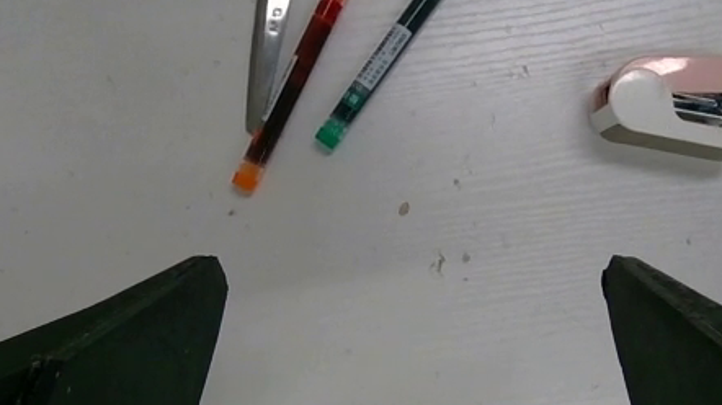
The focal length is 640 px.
Q: Is the pink-and-white mini stapler more or less of a hazard to an arm working on the right side of the view than to one on the left?
A. more
B. less
A: A
Q: If a marble started at the pink-and-white mini stapler and rolled straight toward the left edge of the photo, would it cross the photo's centre line?
A. no
B. yes
A: B
